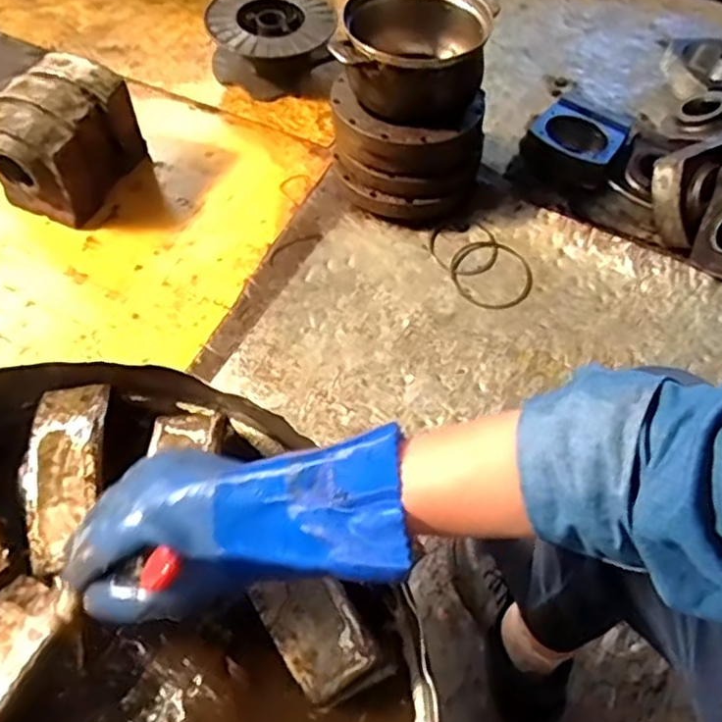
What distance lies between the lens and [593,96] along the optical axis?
139.5 cm

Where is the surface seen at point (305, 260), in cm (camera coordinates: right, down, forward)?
(-8.9, -16.4, 116.4)

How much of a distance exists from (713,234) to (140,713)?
107.0cm

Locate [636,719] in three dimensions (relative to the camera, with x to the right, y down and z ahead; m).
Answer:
(0.335, 0.436, 0.834)

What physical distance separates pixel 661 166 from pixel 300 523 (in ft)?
3.33

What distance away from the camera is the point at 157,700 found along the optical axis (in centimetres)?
55.4

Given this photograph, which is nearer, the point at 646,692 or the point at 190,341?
the point at 646,692

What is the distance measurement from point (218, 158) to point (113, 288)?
1.043 ft

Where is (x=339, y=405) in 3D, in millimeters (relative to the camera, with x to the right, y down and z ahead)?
(-30, 66, 1049)

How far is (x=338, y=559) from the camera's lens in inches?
16.44

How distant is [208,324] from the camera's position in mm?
1153

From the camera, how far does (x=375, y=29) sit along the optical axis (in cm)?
118.2

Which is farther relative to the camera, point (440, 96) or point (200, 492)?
point (440, 96)

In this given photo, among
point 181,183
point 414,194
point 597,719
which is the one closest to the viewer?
point 597,719

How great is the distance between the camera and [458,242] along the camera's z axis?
1.20 meters

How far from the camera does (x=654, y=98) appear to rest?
4.579ft

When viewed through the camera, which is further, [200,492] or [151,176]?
[151,176]

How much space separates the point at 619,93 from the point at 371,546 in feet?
4.29

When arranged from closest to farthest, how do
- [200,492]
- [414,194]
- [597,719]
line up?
[200,492]
[597,719]
[414,194]

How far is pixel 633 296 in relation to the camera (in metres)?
1.15

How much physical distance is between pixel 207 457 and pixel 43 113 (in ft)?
3.00

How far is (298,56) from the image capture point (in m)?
1.39

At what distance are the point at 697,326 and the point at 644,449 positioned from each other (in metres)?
0.90
